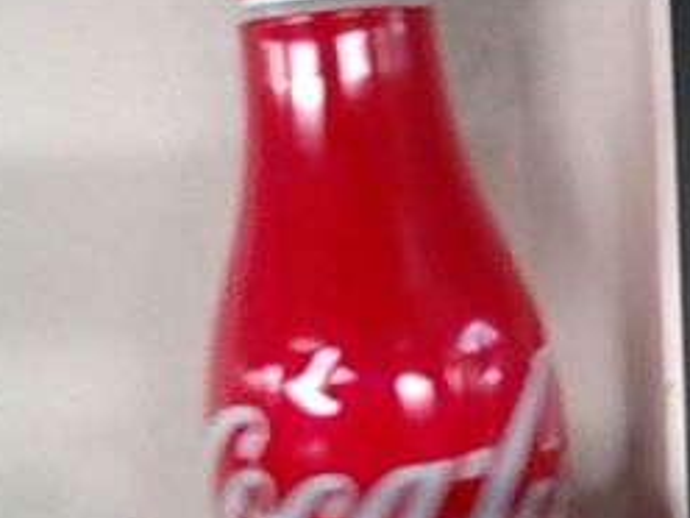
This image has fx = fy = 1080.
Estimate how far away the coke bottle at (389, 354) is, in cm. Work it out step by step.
Physical size ≈ 4.5 cm
Opposite edges: (213, 370), (543, 341)
Size in pixels = √((543 − 213)² + (370 − 341)²) = 331 px
Distance from the camera = focal length × physical size / size in pixels = 1080 × 4.5 / 331 = 14.7 cm
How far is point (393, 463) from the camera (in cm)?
13.7
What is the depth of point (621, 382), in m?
0.186
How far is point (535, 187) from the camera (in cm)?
18.4
